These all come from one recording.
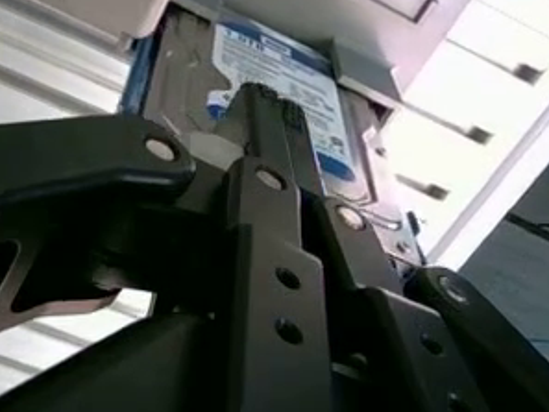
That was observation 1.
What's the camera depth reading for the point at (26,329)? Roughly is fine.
46 centimeters
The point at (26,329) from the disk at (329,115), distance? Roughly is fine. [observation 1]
27 centimeters
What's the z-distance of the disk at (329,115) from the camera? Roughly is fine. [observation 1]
29 centimeters
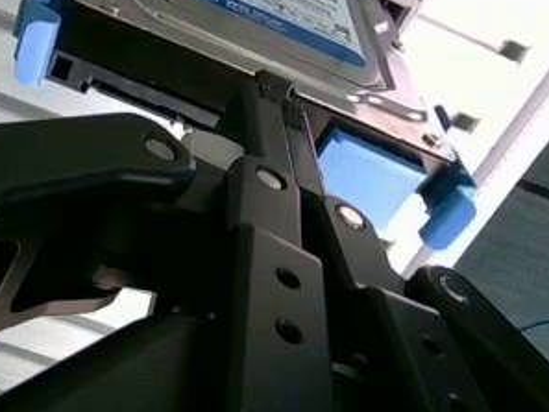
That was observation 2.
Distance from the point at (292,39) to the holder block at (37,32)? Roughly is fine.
7 centimeters
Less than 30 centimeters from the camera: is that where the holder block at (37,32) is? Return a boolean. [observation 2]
true
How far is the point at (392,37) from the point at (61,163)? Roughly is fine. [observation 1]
28 centimeters
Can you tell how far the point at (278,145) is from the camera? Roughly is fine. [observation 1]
14 centimeters
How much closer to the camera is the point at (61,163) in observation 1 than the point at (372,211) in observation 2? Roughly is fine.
9 centimeters
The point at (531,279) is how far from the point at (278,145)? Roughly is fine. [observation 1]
149 centimeters
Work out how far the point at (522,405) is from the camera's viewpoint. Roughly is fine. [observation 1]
11 centimeters
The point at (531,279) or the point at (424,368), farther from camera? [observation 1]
the point at (531,279)
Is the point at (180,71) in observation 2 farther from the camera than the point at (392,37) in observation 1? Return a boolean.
false
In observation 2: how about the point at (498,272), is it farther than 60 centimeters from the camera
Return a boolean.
true
